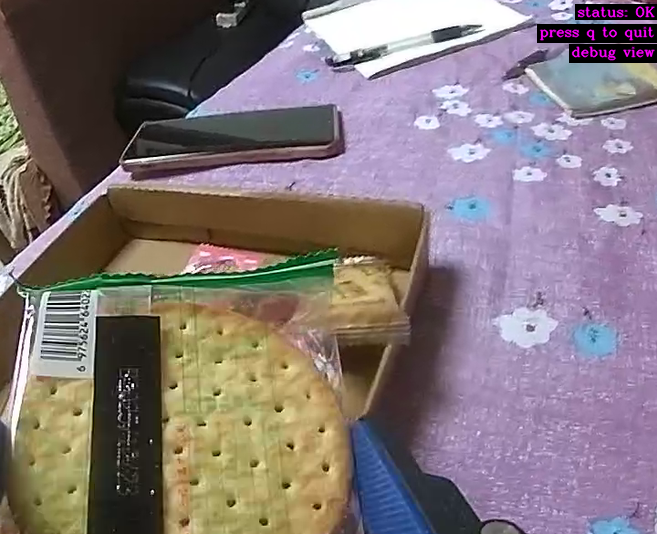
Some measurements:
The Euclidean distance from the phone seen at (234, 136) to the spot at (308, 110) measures 6.2 centimetres.
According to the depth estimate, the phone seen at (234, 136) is 40.1 centimetres from the camera.
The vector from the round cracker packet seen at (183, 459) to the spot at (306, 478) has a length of 2.6 centimetres.
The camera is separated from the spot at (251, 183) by 36.7 centimetres.
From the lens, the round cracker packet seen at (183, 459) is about 10.7 centimetres away.
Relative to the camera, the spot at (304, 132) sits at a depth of 39.1 centimetres.
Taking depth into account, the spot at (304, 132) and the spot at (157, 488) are 32.1 centimetres apart.
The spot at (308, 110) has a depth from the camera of 41.9 centimetres.
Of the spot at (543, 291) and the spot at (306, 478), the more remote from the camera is the spot at (543, 291).
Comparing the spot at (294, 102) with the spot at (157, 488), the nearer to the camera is the spot at (157, 488).
